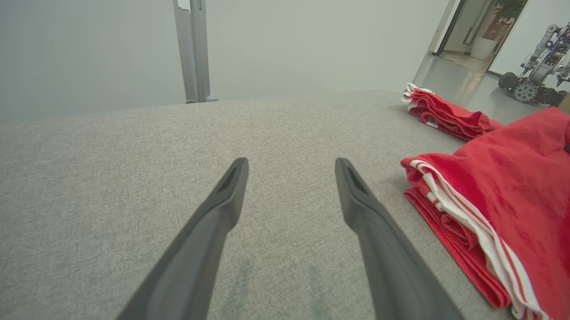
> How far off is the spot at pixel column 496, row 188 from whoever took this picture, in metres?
0.195 m
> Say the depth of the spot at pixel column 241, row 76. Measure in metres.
0.673 m
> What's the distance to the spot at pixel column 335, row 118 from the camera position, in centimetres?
35.1 cm
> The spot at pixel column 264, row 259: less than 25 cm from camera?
yes
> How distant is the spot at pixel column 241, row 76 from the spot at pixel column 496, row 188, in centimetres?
64.5 cm
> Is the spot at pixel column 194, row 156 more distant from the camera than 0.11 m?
yes
